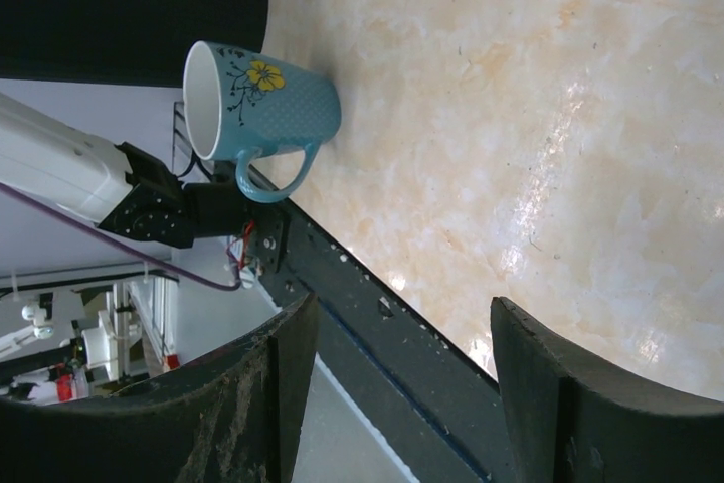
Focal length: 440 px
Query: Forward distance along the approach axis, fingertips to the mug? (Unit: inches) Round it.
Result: 8 in
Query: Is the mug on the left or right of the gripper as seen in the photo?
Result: Left
